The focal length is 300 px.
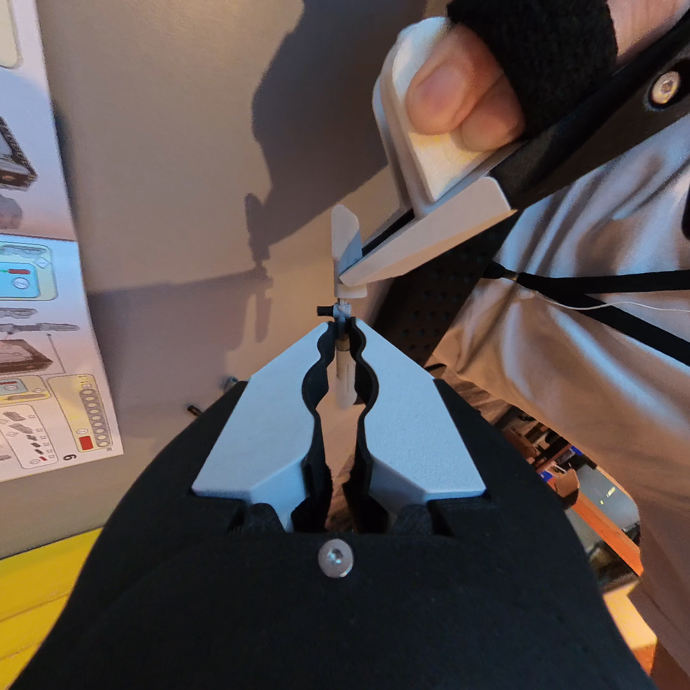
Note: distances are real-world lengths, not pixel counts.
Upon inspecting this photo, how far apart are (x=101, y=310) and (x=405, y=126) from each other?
181mm

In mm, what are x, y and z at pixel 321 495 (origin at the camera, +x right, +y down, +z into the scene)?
(-29, 186, 365)

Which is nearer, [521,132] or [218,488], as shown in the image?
[218,488]

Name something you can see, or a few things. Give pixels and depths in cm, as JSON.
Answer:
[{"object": "grey table", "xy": [162, 147], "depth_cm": 13.9}, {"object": "black pin", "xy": [323, 311], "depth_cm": 13.9}, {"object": "pale grey beam", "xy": [343, 373], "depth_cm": 15.7}, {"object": "instruction sheet", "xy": [46, 340], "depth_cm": 14.8}]

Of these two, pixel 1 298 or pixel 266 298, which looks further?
pixel 266 298

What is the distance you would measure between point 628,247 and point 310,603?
0.345 m

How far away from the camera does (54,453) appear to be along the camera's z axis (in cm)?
21.1

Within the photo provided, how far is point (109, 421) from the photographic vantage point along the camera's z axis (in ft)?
0.710

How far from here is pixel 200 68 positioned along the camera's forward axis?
0.425ft

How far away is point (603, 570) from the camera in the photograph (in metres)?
4.110

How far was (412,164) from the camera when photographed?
10.2 centimetres

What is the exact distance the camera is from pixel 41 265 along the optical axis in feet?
0.442

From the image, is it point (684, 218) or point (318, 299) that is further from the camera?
point (318, 299)

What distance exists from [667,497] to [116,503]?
50.6 centimetres

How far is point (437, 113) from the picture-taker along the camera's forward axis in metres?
0.088

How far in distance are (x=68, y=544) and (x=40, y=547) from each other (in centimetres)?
2.0

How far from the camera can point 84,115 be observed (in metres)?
0.122

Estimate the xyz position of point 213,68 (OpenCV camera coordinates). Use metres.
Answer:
(-0.057, -0.120, 0.131)
